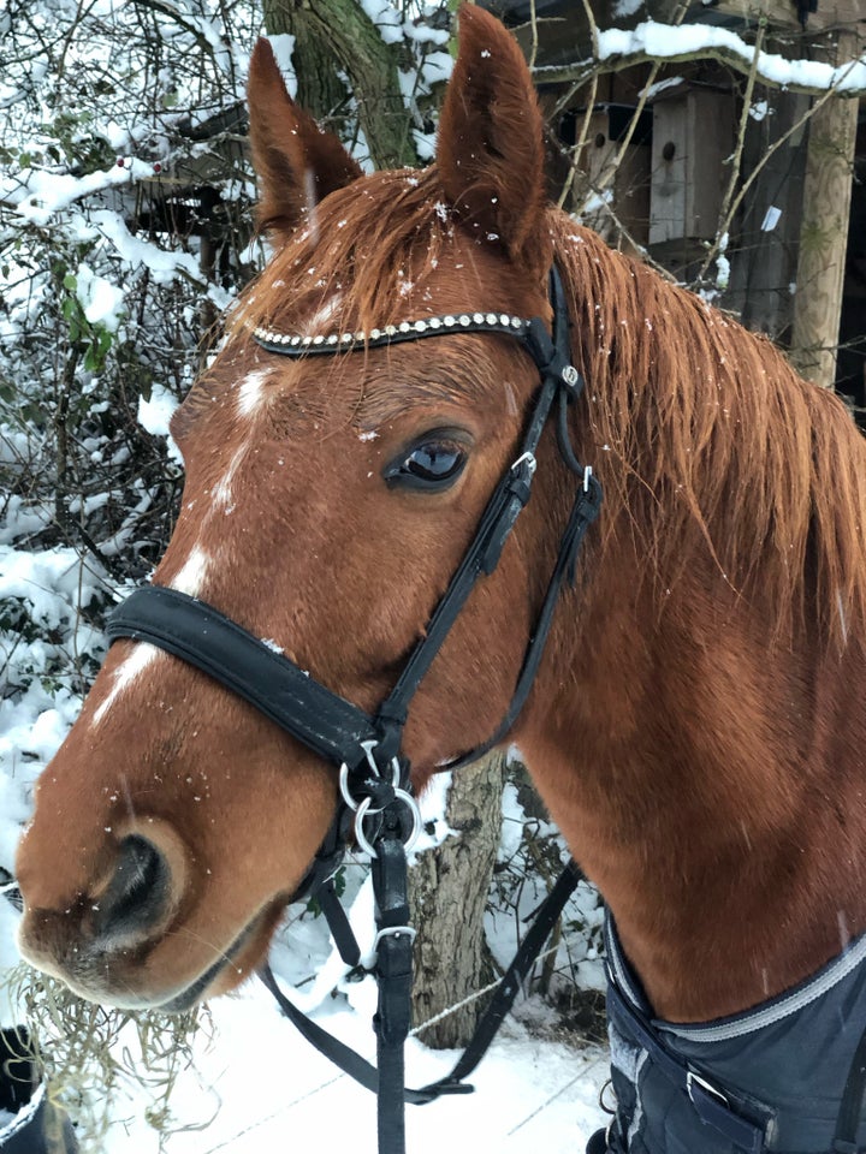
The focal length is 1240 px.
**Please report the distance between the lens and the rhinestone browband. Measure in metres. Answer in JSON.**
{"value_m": 1.133}

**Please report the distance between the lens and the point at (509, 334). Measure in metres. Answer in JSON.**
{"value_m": 1.182}

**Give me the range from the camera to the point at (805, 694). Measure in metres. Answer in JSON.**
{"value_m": 1.257}

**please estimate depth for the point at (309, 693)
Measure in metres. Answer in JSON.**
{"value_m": 1.064}

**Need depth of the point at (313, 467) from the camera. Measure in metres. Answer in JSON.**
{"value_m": 1.083}

